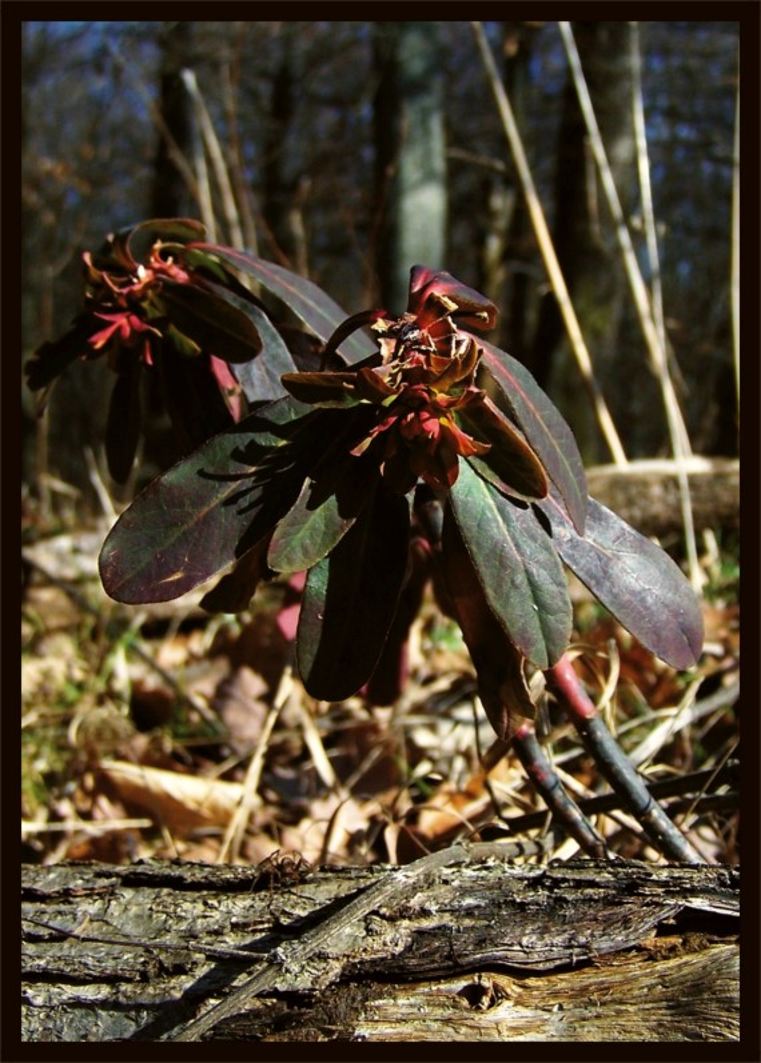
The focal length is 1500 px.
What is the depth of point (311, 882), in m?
0.547
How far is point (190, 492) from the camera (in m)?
0.501
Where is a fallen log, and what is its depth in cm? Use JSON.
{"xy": [385, 952], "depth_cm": 51.3}
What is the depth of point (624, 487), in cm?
91.9
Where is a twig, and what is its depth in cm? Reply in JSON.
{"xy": [550, 251], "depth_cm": 78.5}
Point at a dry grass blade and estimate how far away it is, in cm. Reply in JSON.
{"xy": [640, 299], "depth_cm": 79.2}
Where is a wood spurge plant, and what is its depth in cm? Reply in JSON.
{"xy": [354, 471], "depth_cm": 50.1}
